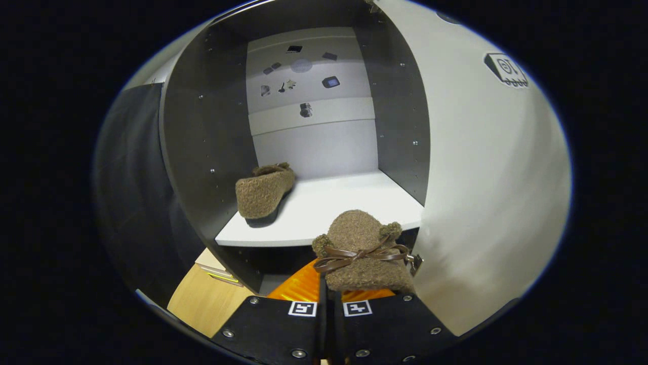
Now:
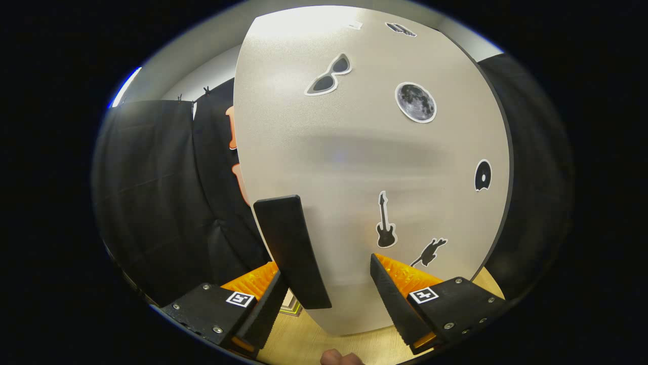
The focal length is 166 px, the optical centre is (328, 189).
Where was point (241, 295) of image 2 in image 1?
on the gripper
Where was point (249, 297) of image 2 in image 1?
on the gripper
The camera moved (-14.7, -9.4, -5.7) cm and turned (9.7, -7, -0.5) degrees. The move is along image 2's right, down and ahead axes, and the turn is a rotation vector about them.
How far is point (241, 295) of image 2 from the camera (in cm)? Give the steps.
Match in image 1: it moves with the camera, so can't triangulate
Estimated depth ~ 6.6 cm
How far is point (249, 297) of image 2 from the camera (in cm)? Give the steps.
Match in image 1: it moves with the camera, so can't triangulate
Estimated depth ~ 6.6 cm
